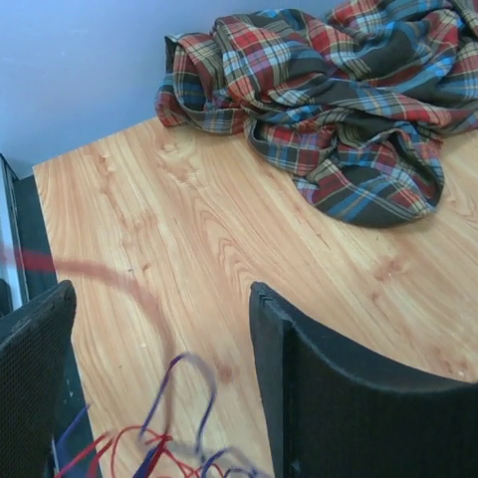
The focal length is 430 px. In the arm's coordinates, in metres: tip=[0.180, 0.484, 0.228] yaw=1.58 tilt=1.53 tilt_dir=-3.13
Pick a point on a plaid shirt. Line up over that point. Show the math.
Plaid shirt: at (347, 90)
Spot straight below the gripper: (223, 440)
Offset right in the picture ≈ 0.145 m
Offset up in the picture ≈ 0.287 m
Picture right, in the arm's axes = (cos(yaw), sin(yaw)) = (cos(1.58), sin(1.58)) = (-0.009, 1.000)
Picture up, in the arm's axes = (-sin(yaw), cos(yaw)) = (-1.000, -0.009)
Move = offset right × picture right + offset up × picture up = 0.145 × (-0.009, 1.000) + 0.287 × (-1.000, -0.009) = (-0.288, 0.142) m
Goal = tip + move = (0.180, 0.484) + (-0.288, 0.142) = (-0.108, 0.626) m
Distance to move = √((-0.288)² + 0.142²) = 0.321 m
Already lined up (within 0.02 m)? 0.321 ≥ 0.02, so no
